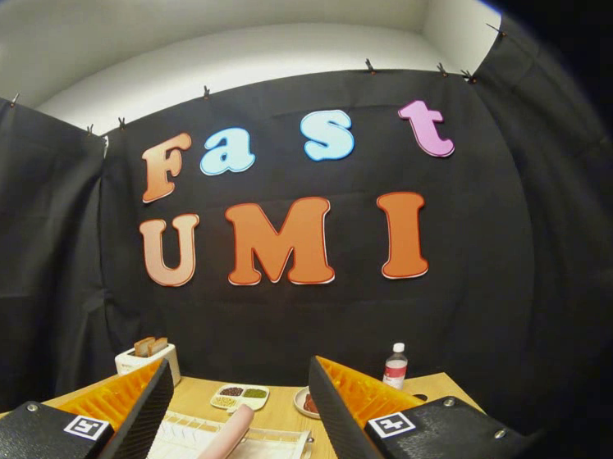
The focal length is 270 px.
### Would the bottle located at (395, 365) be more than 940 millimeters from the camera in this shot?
no

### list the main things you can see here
toaster with bread, divided tray, bottle, plate, white rack, pink sausage-like object, colourful letters, black curtain, gripper jaws

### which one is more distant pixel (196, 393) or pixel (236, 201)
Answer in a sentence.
As for pixel (196, 393) and pixel (236, 201), the farther away is pixel (236, 201).

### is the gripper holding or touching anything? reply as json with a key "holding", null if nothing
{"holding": null}

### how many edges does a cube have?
12

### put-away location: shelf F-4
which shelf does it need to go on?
F-4

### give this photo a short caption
gripper over a table, "fast umi" letters behind

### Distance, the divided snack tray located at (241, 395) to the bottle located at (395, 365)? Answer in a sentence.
The actual distance between the divided snack tray located at (241, 395) and the bottle located at (395, 365) is close to 425 millimeters.

